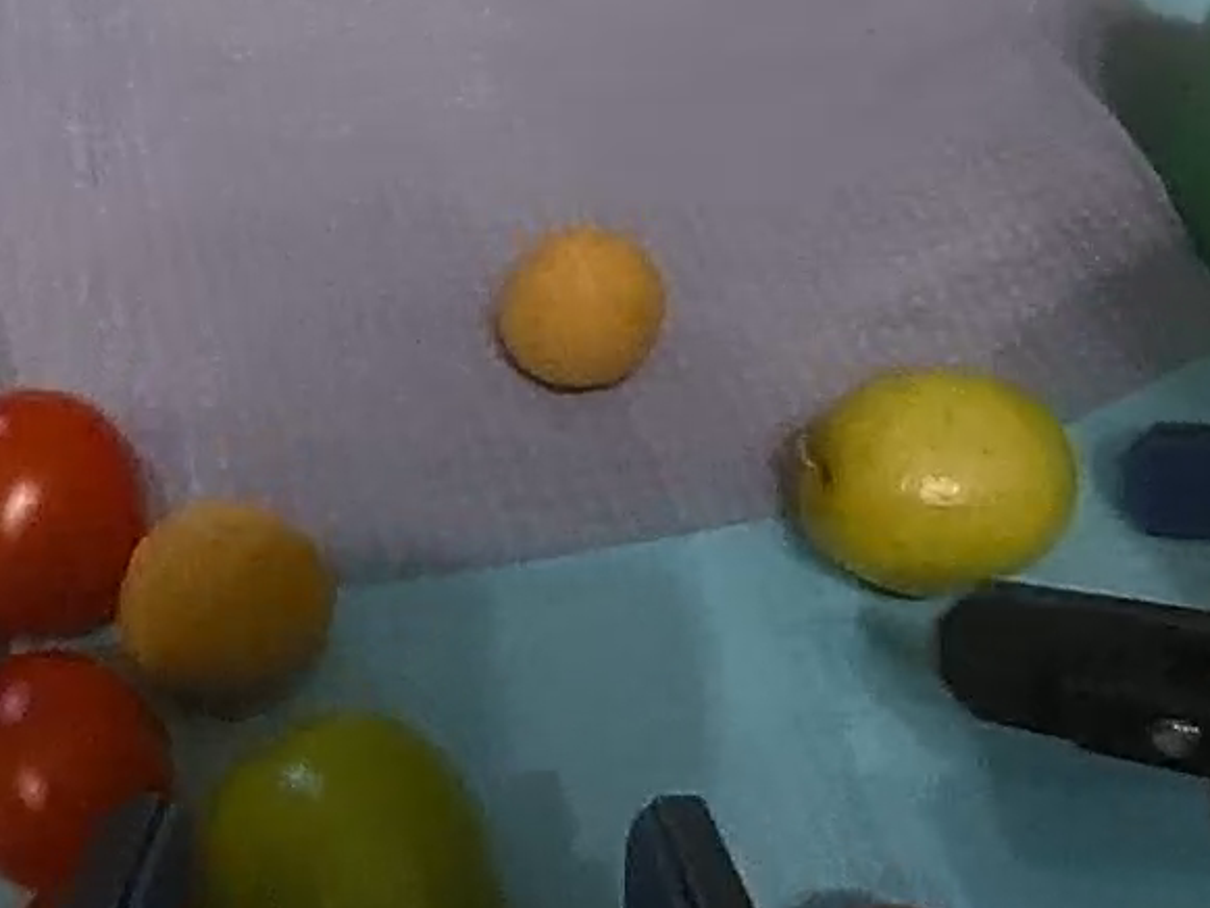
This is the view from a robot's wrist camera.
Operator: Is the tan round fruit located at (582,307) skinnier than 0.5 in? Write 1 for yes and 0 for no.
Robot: 0
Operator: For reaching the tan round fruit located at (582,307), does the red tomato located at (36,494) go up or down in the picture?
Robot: up
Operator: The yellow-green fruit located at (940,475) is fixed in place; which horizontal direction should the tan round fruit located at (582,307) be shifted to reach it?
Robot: right
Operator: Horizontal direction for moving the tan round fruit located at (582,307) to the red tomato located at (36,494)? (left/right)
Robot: left
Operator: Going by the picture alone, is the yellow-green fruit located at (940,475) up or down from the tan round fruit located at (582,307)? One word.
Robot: down
